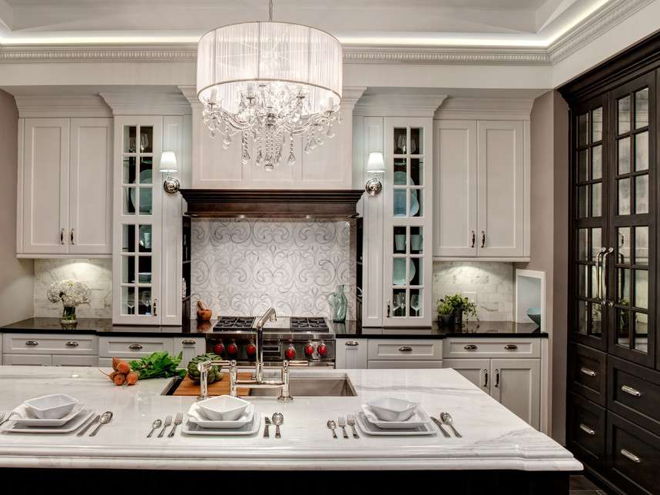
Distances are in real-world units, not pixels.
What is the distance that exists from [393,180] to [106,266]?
2.36 meters

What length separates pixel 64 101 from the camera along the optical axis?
4.08 metres

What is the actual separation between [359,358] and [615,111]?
223 centimetres

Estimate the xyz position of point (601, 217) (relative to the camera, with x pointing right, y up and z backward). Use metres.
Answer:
(1.70, 0.19, -3.37)

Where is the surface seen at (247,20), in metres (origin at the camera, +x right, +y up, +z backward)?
(-0.56, 1.55, -3.75)

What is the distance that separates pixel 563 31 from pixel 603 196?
3.77 feet

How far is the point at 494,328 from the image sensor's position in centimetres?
398

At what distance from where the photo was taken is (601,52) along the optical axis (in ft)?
10.6

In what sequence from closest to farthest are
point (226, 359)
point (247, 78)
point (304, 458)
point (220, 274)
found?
point (304, 458) → point (247, 78) → point (226, 359) → point (220, 274)

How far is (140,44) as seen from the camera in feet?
12.2

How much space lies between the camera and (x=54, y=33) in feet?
12.5

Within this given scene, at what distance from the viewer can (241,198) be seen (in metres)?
3.78

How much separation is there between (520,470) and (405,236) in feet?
8.03

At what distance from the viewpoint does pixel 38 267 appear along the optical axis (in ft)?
14.5

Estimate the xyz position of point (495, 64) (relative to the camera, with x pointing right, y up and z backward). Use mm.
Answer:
(1155, 1274, -3791)

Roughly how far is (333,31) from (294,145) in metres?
0.81

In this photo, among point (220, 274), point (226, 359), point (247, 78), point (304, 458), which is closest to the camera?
point (304, 458)

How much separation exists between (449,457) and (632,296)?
199 cm

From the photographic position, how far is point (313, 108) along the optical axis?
252 centimetres

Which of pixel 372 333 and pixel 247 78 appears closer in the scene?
pixel 247 78

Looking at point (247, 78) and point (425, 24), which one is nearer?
point (247, 78)

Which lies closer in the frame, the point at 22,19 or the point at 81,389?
the point at 81,389

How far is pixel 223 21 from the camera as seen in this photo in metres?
3.74
